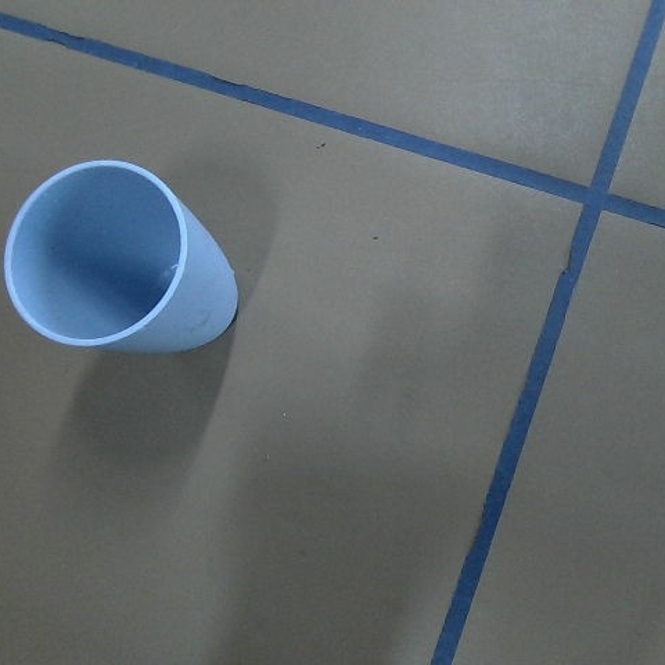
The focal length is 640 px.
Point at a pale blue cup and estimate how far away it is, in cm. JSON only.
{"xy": [112, 266], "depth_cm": 33.6}
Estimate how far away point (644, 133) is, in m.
0.36
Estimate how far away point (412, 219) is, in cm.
36.2
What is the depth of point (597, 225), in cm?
35.3
